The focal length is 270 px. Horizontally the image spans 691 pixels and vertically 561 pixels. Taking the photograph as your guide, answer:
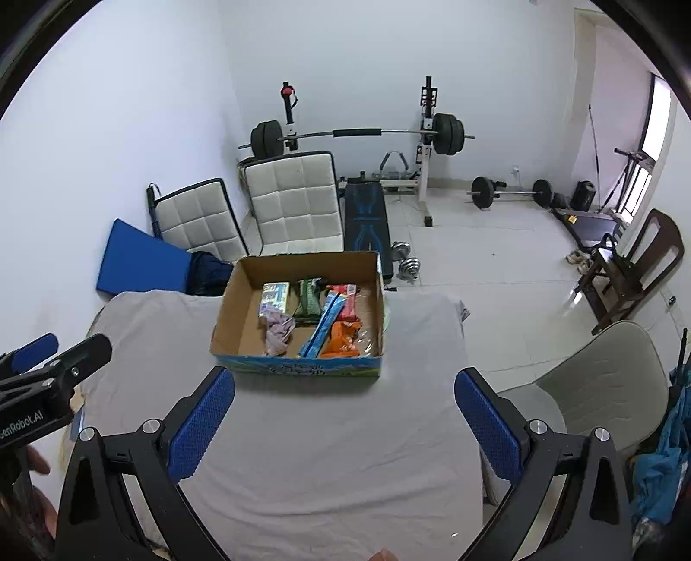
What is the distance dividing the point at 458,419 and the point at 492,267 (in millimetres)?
1435

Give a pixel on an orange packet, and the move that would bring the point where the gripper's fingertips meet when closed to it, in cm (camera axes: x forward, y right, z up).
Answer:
[340,340], offset (38.3, -0.4, -5.9)

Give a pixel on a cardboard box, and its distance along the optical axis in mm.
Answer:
(233, 311), 566 mm

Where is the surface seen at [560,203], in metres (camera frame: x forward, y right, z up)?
(1.859, 2.134, 0.863)

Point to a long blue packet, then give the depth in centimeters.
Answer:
[323, 324], 54.5 centimeters

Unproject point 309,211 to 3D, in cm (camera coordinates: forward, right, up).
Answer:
(114.6, -14.7, 35.6)

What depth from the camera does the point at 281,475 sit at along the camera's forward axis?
1.306 feet

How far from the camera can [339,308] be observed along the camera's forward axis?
1.817 feet

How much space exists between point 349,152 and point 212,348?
1914mm

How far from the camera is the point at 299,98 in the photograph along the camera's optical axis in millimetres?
1597

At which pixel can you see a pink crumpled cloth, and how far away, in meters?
(277,329), 0.534 meters

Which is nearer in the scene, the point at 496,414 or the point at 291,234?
the point at 496,414

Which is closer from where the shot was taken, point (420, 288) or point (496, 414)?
point (496, 414)

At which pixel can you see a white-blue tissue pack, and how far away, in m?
[275, 297], 0.590 m

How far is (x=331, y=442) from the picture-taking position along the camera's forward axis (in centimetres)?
43.8

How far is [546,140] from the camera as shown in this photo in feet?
5.191

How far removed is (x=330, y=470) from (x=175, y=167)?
1449 mm

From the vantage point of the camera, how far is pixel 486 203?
1878 mm

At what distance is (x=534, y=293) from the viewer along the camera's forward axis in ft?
4.656

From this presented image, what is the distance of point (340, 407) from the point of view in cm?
48.1

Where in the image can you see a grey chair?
(605, 388)

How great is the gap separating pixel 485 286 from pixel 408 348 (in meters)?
1.207

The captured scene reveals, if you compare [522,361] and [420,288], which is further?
[420,288]
